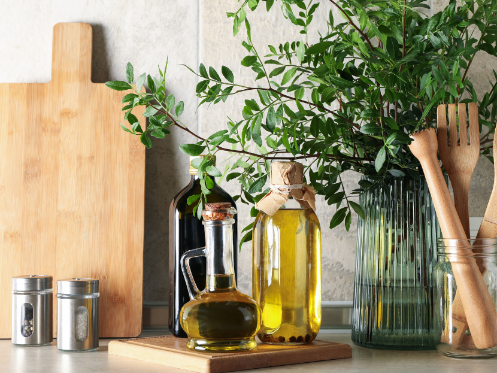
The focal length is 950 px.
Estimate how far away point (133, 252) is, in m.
1.182
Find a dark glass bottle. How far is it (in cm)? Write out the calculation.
Location: (190, 241)
Opposite edges: (174, 334), (203, 157)
Apparent span = √((203 - 174)² + (334 - 157)²) = 179 px
Physical span ≈ 21.7 cm
Distance from the camera = focal length · physical span / apparent span = 950 · 21.7 / 179 = 115.2 cm
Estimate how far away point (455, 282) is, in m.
1.025
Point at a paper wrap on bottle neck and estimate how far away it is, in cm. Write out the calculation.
Location: (285, 187)
Opposite edges: (260, 210), (303, 170)
Apparent span = √((303 - 260)² + (210 - 170)²) = 59 px
Physical span ≈ 6.5 cm
Distance from the camera = focal length · physical span / apparent span = 950 · 6.5 / 59 = 104.7 cm
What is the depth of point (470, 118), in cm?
106.2
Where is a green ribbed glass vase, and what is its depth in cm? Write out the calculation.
Location: (396, 267)
Opposite edges: (393, 349), (399, 178)
Apparent span = √((399 - 393)² + (349 - 178)²) = 171 px
Physical span ≈ 19.5 cm
Distance from the camera = focal length · physical span / apparent span = 950 · 19.5 / 171 = 108.3 cm
